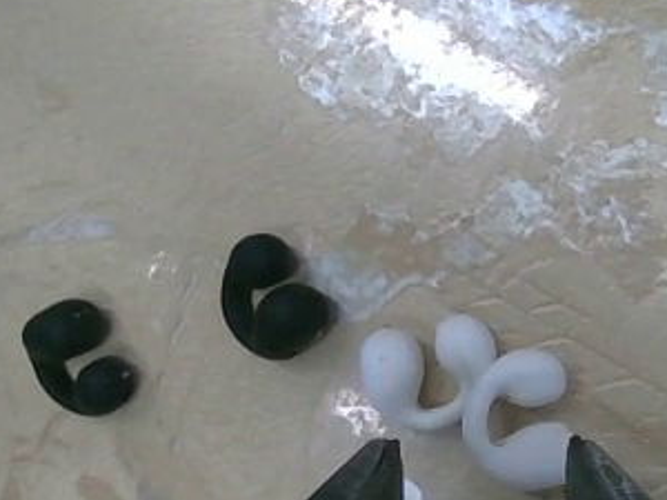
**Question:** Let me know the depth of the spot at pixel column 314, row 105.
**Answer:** 19.9 cm

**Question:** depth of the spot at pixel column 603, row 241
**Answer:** 17.3 cm

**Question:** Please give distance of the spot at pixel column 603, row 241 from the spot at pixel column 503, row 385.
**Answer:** 3.6 cm

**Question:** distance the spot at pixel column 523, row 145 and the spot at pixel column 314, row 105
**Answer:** 4.7 cm

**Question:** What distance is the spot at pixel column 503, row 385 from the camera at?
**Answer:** 17.3 cm

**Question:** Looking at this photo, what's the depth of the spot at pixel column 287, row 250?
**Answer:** 19.2 cm

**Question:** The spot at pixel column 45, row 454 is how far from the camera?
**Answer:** 21.8 cm

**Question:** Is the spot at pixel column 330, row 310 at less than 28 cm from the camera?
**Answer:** yes

